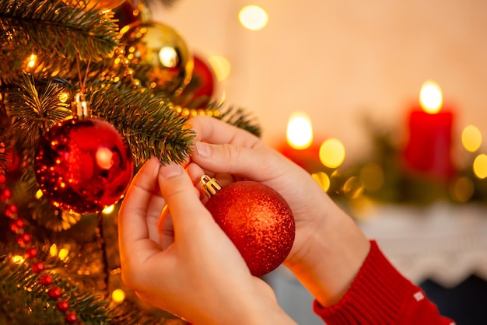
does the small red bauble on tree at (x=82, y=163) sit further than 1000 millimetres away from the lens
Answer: no
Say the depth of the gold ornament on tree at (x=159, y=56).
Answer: It's roughly 618 millimetres from the lens.
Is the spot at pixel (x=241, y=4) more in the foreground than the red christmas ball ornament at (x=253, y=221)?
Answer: no
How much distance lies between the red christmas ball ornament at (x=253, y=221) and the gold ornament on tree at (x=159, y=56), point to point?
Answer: Around 173 millimetres.
